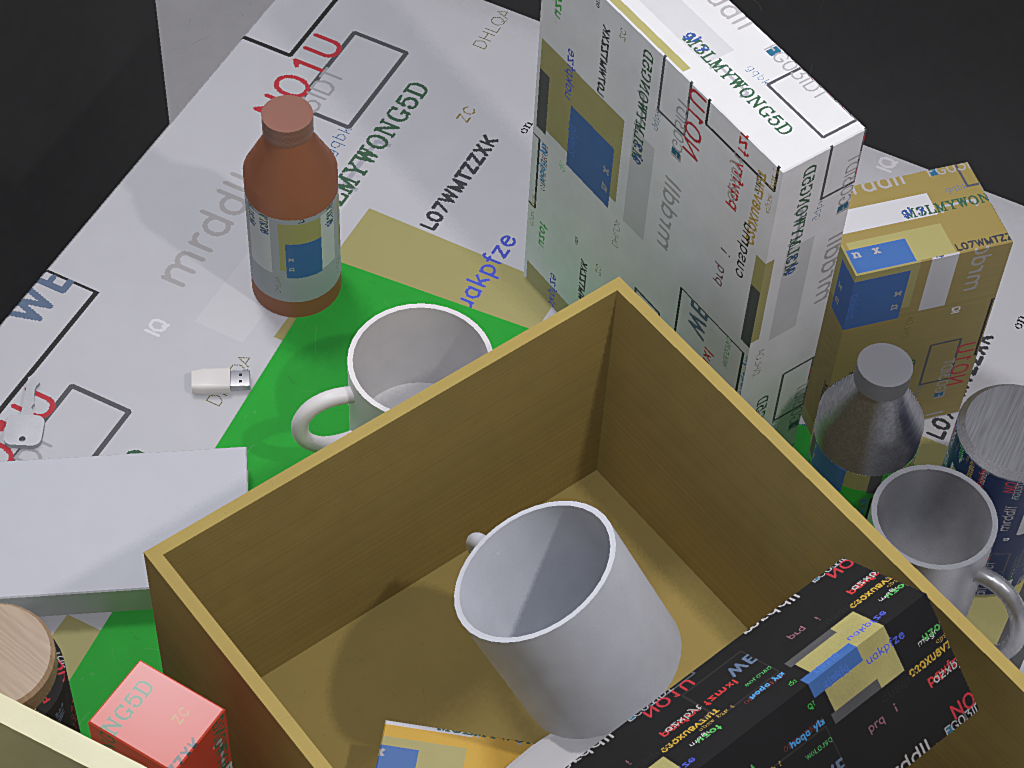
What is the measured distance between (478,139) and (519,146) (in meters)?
0.028

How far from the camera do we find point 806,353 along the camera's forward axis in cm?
130.0

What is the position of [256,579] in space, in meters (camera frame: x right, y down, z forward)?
(-0.133, 0.102, 1.196)

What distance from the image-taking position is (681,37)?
1.195m

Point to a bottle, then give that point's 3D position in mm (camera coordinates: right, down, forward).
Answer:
(292, 212), at (-129, -101, 1355)

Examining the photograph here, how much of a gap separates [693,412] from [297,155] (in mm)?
287

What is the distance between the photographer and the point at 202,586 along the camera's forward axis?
3.825 feet

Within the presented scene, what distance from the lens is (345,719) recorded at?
49.56 inches

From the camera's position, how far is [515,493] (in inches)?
51.96

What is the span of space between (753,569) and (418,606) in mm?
192

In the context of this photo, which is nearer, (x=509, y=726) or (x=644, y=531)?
(x=509, y=726)

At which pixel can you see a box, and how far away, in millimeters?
(691,183), 1224 millimeters

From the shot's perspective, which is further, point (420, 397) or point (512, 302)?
point (512, 302)

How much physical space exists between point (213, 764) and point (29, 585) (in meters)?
0.262

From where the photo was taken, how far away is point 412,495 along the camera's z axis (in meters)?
1.243

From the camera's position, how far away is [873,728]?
1056mm

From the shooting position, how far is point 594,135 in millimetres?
1292

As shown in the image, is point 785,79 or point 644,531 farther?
point 644,531

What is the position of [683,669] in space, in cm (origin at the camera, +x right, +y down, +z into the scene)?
(9.6, 16.0, 128.6)
